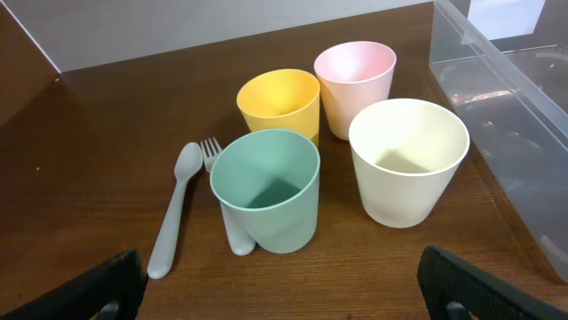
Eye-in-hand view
Question: Work out how far the spot at pixel (509, 66) is from the camera's viewpoint. A rough figure will do. Say it as you would aloud.
Answer: Eight inches

Question: Taking 11 inches as the threshold, is the spot at pixel (41, 13) beyond it from the camera? Return a boolean.
Answer: True

Question: Depth of the spot at pixel (172, 166) minus depth of the spot at pixel (346, 175)? A rough figure will do. Say it as you would aloud.
Answer: Two inches

Question: Does the spot at pixel (437, 263) sit beyond the 2 inches mark from the camera? Return a boolean.
Answer: True

Question: What's the depth of the spot at pixel (290, 267) in this frame? A rough figure will do. Say it as you would aloud.
Answer: Nine inches

Question: What's the distance from my viewpoint to the spot at pixel (283, 132)? A rough figure will do. Say it as you would aloud.
Answer: Nine inches

Question: what is distance between the spot at pixel (172, 166) and the spot at pixel (290, 267)
A rough figure will do. Say it as you would aloud.
Answer: Eight inches

